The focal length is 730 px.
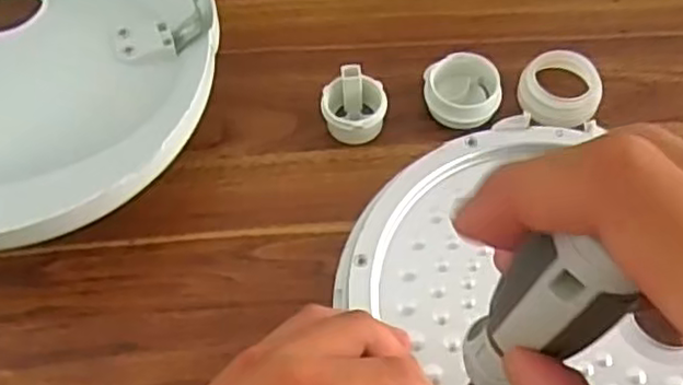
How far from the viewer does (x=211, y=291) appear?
36.3cm

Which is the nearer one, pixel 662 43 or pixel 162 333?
pixel 162 333

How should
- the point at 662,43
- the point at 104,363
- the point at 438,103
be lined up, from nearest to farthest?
the point at 104,363
the point at 438,103
the point at 662,43

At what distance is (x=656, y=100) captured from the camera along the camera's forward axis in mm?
416

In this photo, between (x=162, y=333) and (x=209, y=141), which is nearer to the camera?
(x=162, y=333)

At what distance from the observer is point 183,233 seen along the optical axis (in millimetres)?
379

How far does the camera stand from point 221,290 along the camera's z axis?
0.363m

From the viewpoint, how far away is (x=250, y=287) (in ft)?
1.190

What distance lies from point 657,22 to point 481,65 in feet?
0.426

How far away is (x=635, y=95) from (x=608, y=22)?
58 millimetres

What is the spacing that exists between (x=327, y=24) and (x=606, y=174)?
341 millimetres

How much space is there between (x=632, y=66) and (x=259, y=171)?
0.231m

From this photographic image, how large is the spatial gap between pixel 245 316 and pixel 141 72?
144mm

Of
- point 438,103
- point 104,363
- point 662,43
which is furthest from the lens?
point 662,43

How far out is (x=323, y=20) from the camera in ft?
1.476

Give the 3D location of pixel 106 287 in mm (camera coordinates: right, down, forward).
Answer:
(-117, 47, 367)

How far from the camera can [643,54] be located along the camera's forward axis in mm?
436

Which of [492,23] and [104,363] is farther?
[492,23]

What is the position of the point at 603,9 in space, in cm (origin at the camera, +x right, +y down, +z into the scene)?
(16.5, -11.5, 45.2)

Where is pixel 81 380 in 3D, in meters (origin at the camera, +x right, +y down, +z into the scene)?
(-0.120, 0.087, 0.339)

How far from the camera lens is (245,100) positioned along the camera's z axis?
1.373ft

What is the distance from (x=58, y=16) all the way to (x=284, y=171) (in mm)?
152

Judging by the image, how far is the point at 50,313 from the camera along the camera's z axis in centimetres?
36.1
